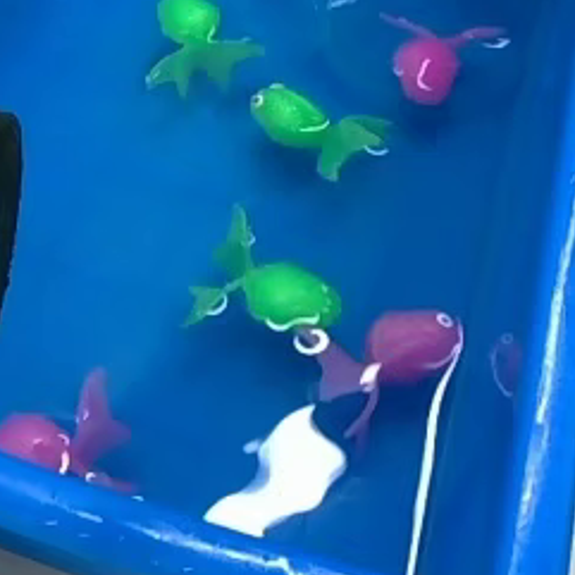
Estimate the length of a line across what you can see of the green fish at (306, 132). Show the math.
Actual span ≈ 3.5 cm
Edges: (253, 114), (371, 154)
Span in pixels = √((371 - 253)² + (154 - 114)²) = 125 px
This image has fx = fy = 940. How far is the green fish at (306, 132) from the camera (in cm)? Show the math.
Distance from the camera = focal length · actual span / span in pixels = 940 · 3.5 / 125 = 26.3 cm
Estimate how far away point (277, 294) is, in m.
0.226
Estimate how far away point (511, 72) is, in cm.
28.8
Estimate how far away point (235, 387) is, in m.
0.225
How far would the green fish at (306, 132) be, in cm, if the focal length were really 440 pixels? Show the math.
Distance from the camera = focal length · actual span / span in pixels = 440 · 3.5 / 125 = 12.3 cm
